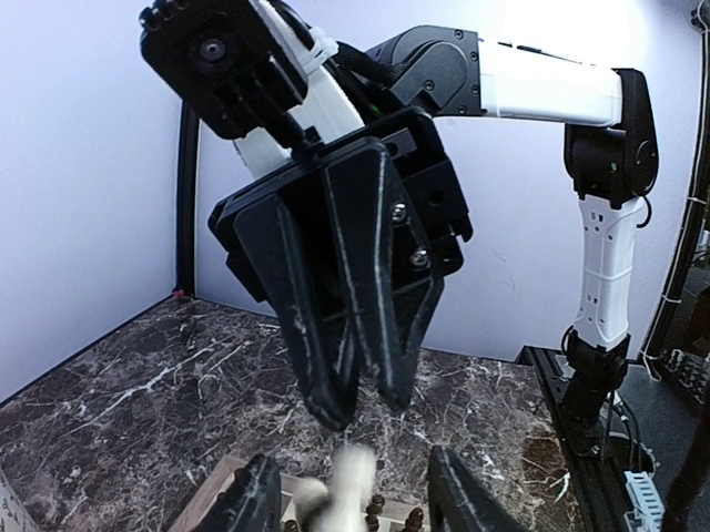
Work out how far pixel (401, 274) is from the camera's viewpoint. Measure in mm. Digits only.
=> 142
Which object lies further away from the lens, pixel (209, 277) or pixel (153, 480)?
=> pixel (209, 277)
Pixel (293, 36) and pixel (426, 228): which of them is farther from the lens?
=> pixel (426, 228)
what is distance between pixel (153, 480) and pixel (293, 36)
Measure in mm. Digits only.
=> 396
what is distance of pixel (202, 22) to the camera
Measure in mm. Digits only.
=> 85
